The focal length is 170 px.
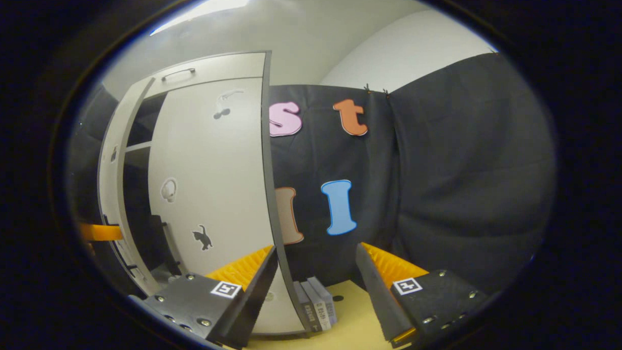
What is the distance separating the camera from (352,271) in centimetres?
76.5

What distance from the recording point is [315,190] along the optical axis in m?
0.785

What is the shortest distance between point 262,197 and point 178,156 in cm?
19.6

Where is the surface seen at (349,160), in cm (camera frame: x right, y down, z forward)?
(20.1, -9.0, 83.3)

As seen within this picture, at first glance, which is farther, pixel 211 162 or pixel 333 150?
pixel 333 150

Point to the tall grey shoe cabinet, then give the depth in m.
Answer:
[232, 69], 0.307 m

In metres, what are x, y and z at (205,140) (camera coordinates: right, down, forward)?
(-0.204, -0.076, 0.262)

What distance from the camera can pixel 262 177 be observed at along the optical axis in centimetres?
28.6

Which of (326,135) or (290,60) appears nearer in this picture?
(326,135)

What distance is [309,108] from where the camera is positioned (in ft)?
2.802

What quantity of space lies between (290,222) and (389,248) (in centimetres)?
63.8

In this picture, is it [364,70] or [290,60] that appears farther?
[290,60]

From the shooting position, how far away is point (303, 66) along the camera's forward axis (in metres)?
1.839

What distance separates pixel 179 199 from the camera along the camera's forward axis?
0.227 m

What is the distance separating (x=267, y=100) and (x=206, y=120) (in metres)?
0.140

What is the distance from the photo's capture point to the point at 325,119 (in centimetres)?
85.1

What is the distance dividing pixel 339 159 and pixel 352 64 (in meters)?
1.601

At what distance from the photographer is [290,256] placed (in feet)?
2.370
